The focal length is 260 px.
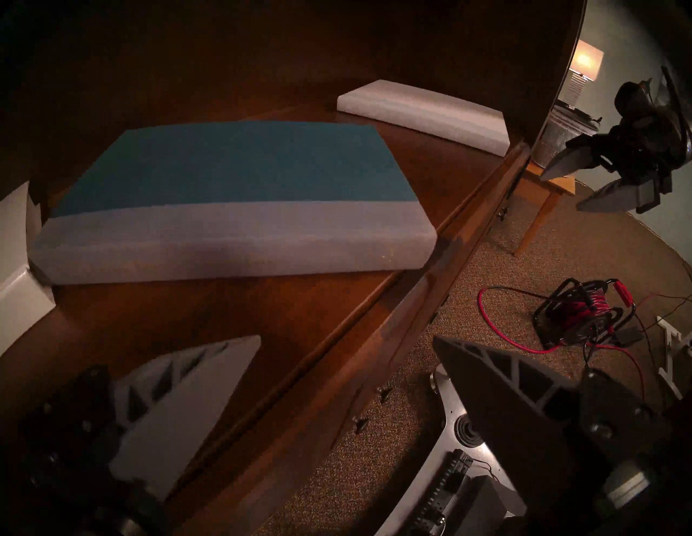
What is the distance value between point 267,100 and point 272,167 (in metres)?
0.226

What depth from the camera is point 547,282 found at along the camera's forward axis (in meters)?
1.265

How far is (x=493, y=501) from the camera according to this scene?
50.6 cm

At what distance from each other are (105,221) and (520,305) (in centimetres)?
140.6

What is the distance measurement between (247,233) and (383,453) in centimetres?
83.3

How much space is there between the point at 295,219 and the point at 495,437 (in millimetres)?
126

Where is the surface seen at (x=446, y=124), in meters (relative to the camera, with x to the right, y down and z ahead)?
(0.131, -0.187, 0.320)

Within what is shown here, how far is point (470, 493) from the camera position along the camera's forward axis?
0.560 metres

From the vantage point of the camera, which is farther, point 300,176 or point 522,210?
point 522,210

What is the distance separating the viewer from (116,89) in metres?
0.187

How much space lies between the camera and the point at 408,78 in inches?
19.59

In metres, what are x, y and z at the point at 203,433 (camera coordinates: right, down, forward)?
(-0.043, 0.050, 0.071)

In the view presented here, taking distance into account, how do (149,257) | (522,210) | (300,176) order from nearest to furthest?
(149,257)
(300,176)
(522,210)

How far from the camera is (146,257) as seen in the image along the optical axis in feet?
0.411

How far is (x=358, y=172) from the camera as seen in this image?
181mm

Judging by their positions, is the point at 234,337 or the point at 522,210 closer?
the point at 234,337

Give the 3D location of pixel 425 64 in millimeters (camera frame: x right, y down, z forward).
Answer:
(158, -401, 461)

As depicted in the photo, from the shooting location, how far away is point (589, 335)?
35.74 inches

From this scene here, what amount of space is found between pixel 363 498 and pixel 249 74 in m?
0.950

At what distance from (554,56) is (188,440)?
1.934 ft

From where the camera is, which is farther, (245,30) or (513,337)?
(513,337)

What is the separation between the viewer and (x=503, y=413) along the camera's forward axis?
67 mm

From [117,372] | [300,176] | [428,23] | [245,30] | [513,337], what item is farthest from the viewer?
[513,337]
